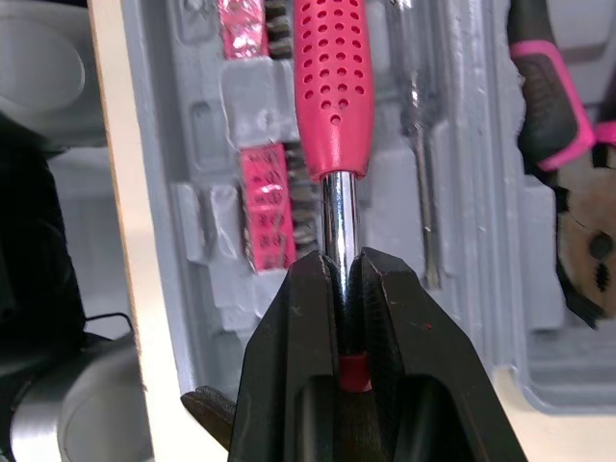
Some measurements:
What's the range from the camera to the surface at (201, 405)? Its depth is about 8.6 cm.
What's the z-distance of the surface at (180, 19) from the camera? Estimated at 14.5 cm.
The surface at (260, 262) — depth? Close to 14.3 cm.
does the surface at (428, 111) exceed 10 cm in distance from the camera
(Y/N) Y.
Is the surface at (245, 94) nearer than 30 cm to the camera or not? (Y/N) Y.
